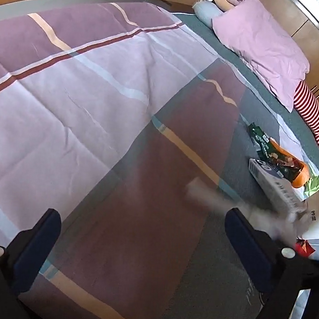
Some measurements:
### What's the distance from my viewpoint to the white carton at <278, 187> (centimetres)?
28.3

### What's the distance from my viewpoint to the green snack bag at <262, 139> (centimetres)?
35.5

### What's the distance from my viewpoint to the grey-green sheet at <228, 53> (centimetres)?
63.4

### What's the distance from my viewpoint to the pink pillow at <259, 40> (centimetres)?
65.4

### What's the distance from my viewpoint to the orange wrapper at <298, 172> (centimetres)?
31.2

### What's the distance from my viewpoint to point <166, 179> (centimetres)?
22.0

